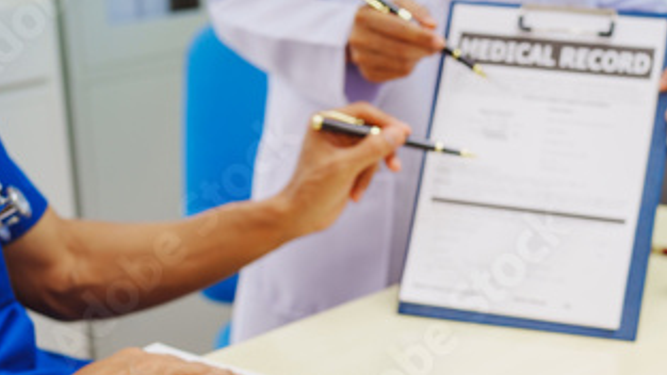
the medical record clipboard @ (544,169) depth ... 5.0 feet
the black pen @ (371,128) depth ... 5.1 feet
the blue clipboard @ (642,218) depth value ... 5.0 feet
